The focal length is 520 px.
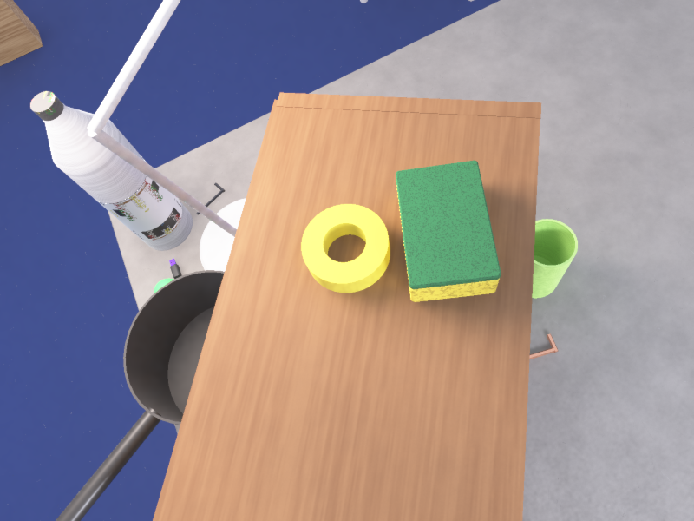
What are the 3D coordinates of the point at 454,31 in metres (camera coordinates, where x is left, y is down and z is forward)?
(-0.198, -0.422, 0.955)

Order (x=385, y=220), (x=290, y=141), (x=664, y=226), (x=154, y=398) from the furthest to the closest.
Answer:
(x=664, y=226) > (x=154, y=398) > (x=290, y=141) > (x=385, y=220)

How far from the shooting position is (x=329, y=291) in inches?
15.17

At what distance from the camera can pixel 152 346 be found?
0.726 meters

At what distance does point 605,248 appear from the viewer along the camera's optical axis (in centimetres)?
74.5

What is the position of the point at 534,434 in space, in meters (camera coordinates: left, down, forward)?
(-0.240, 0.222, 0.660)

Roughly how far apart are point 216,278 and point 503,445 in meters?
0.486

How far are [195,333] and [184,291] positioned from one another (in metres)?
0.087

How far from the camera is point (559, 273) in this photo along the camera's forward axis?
655 millimetres

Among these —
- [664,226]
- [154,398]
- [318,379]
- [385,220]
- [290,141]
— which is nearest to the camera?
[318,379]

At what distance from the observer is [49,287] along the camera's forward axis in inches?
62.08

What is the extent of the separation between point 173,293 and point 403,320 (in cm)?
44.8

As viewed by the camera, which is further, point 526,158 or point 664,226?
point 664,226

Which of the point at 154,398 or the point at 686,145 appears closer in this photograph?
the point at 154,398

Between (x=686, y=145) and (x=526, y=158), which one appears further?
(x=686, y=145)

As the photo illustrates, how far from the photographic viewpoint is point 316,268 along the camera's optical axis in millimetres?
373

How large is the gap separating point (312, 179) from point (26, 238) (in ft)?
5.230

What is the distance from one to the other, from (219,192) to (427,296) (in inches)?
23.77

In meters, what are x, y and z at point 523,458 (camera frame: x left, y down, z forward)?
(-0.109, 0.123, 0.321)

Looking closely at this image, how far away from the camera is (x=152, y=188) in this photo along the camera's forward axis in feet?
2.438

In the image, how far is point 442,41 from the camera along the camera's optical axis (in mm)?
949

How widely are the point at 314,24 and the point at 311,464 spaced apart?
71.55 inches

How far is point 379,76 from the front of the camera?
0.937 m
